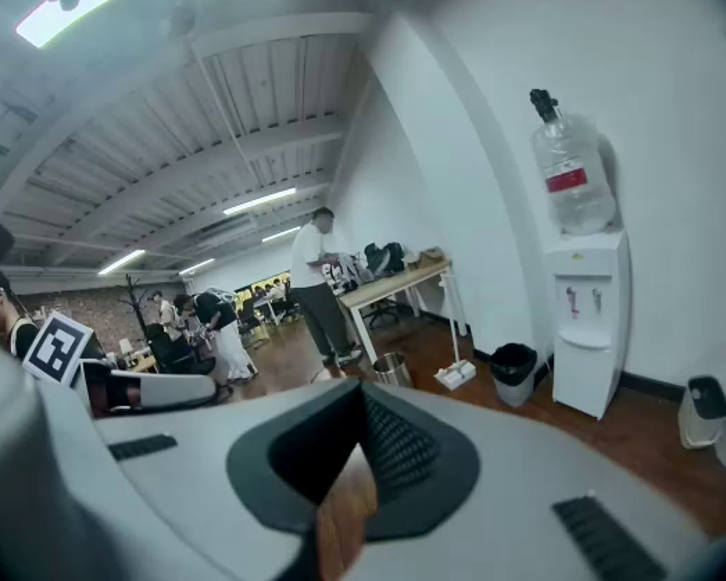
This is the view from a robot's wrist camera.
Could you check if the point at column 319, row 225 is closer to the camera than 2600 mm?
yep
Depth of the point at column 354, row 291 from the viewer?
80.7 in
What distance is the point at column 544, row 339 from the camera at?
39.7 in
